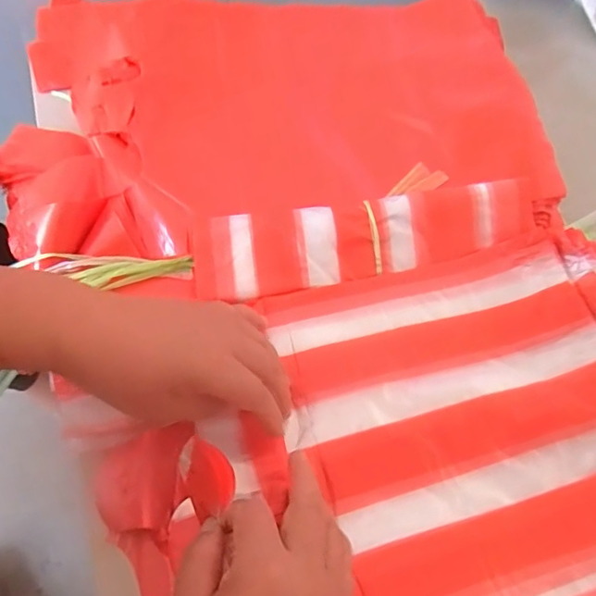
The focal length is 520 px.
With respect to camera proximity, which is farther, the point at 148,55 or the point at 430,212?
the point at 148,55

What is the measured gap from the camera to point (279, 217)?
460 millimetres

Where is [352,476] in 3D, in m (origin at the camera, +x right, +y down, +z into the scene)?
(0.038, 0.126, 0.370)

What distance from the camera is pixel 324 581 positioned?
0.920 feet

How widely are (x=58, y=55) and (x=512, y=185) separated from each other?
53.2 centimetres

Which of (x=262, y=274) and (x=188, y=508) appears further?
(x=262, y=274)

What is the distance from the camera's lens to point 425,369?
0.413 m

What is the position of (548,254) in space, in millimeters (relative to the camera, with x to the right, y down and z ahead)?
(213, -37, 447)

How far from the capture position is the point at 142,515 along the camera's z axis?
14.22 inches

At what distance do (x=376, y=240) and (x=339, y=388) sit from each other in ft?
0.458

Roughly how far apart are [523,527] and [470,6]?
57.7cm

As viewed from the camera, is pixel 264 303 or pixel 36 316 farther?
pixel 264 303

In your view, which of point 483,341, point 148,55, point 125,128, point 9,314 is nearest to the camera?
point 9,314

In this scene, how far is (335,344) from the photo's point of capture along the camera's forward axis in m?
0.427

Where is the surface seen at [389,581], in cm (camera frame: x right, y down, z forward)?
(5.9, 18.2, 33.7)

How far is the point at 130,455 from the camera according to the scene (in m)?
0.393

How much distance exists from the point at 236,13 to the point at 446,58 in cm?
25.4

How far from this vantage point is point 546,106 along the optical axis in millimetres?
834

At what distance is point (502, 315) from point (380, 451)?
0.162m

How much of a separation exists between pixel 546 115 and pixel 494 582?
74.0 cm

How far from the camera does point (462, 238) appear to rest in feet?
1.550

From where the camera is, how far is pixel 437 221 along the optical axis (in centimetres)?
47.2

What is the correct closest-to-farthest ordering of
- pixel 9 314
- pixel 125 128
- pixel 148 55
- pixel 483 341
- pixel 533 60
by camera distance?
pixel 9 314 → pixel 483 341 → pixel 125 128 → pixel 148 55 → pixel 533 60
